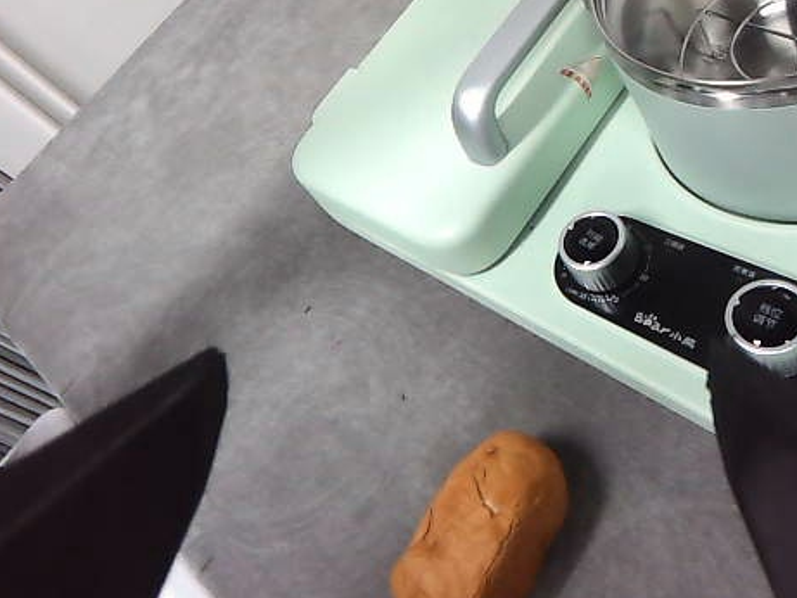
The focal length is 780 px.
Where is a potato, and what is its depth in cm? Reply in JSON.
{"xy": [490, 524], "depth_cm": 33.0}
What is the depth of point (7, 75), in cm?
138.2
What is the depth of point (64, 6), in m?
1.42
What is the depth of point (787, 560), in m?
0.10
